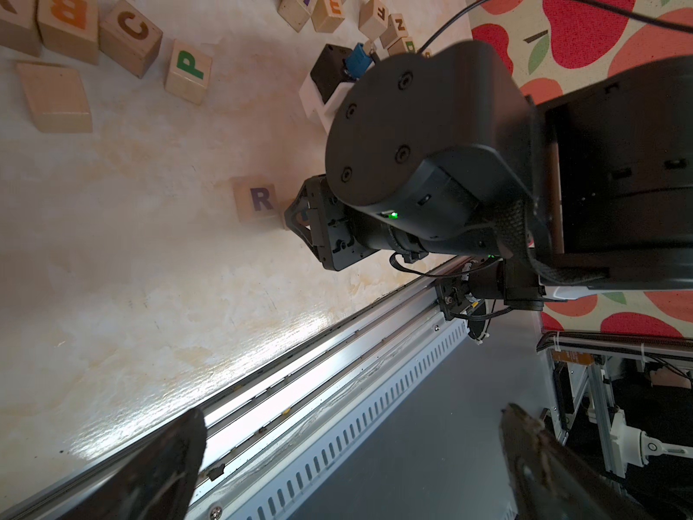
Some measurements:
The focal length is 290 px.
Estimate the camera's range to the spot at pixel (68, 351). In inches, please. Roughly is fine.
Maybe 8 inches.
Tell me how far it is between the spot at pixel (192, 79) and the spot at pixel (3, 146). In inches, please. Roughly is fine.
I get 5 inches.
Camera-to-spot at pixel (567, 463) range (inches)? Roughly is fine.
3 inches from the camera.
